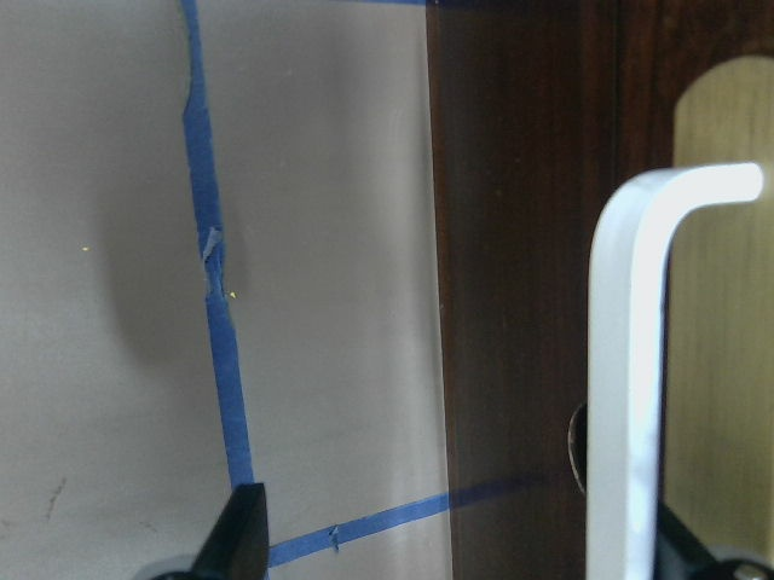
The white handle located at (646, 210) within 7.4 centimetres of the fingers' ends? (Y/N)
N.
